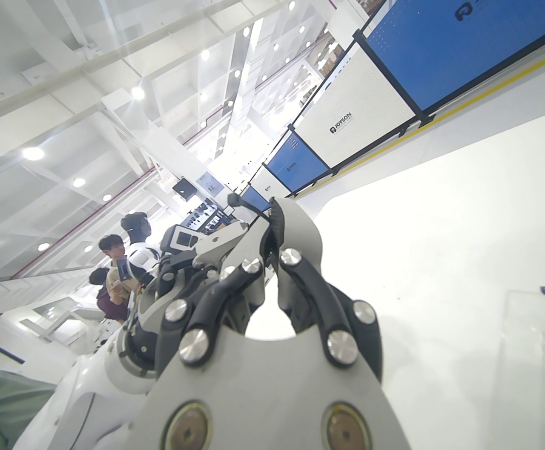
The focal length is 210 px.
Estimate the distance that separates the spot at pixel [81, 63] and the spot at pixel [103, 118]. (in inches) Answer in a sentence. The Euclidean distance from the spot at pixel [81, 63] to the spot at pixel [103, 118] measures 42 in.
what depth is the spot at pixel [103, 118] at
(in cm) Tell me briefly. The spot at pixel [103, 118] sits 458 cm from the camera.
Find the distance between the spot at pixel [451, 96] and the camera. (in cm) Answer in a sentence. The camera is separated from the spot at pixel [451, 96] by 176 cm.
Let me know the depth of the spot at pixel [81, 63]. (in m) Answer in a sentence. The spot at pixel [81, 63] lies at roughly 3.94 m from the camera.
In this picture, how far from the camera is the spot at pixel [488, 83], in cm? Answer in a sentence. The spot at pixel [488, 83] appears at a camera distance of 158 cm.
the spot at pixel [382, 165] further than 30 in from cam Yes
